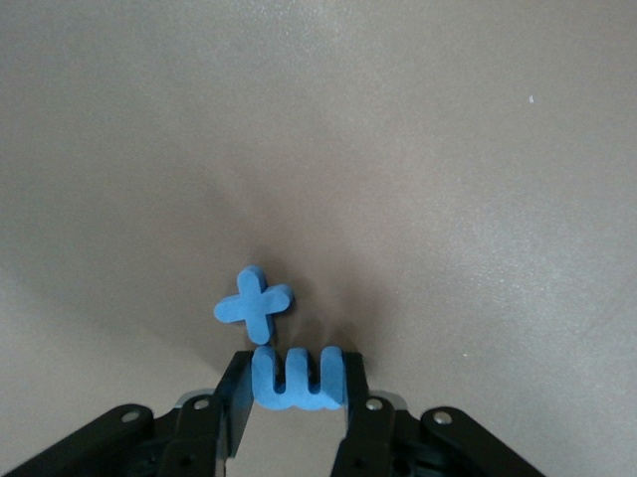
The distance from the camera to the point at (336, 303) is 151 mm.
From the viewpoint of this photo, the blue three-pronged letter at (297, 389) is 147 mm away.
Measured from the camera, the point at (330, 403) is 147 mm away.
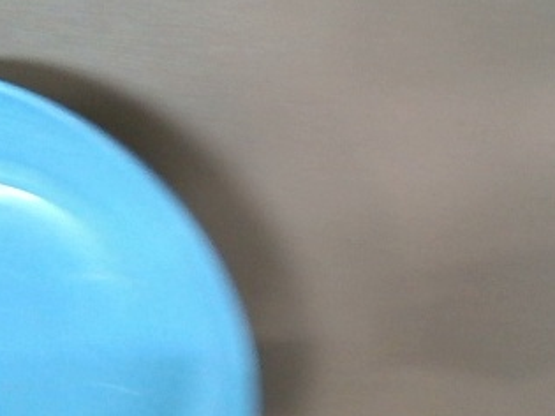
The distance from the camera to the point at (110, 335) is 239 mm.
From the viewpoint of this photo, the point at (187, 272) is 220 mm away.
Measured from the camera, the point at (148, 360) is 238 mm away.
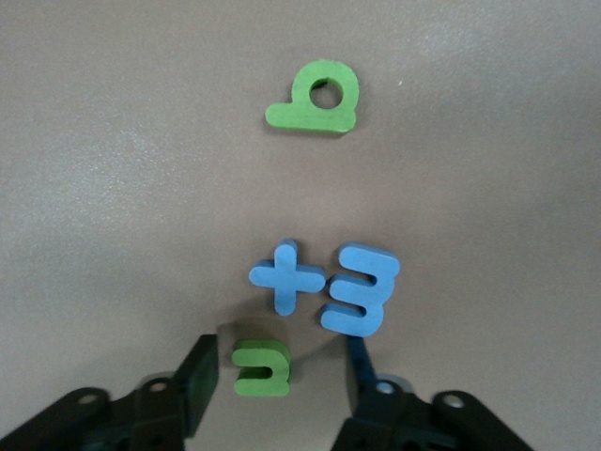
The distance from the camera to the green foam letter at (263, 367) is 162 mm.
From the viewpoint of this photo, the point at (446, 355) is 155 mm away.
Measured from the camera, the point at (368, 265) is 140 mm away.
